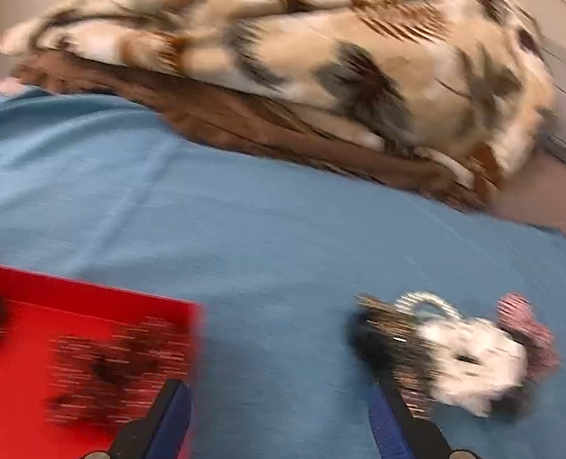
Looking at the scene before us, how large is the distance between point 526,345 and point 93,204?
45.2 centimetres

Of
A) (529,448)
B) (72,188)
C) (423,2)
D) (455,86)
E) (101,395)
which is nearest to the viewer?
(101,395)

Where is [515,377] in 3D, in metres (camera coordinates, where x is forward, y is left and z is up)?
(0.218, -0.168, -0.099)

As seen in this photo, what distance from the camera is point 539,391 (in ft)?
0.971

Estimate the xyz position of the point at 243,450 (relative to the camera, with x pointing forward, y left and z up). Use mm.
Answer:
(205, 25, -137)

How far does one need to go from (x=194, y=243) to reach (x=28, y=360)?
7.31 inches

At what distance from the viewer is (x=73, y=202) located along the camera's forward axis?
35.5 cm

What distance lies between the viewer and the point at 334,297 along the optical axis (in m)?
0.336

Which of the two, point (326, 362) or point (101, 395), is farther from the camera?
point (326, 362)

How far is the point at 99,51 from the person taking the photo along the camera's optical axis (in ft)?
1.565

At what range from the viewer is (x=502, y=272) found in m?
0.449

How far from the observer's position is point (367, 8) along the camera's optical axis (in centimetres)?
50.0

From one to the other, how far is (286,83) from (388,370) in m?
0.374

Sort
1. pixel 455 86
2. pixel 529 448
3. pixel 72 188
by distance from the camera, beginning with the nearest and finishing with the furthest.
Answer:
pixel 529 448
pixel 72 188
pixel 455 86

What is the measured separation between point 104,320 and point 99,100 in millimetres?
377

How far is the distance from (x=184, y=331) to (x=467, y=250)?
39.4 centimetres

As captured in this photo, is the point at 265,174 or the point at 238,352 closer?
the point at 238,352

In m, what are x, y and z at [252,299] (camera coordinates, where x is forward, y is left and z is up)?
(0.311, 0.026, -0.058)

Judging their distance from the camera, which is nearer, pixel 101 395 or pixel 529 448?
pixel 101 395

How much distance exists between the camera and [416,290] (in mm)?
372

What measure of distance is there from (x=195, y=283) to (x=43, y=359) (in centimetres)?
14.1

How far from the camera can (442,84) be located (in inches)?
18.51

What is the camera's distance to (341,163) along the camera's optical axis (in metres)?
0.545
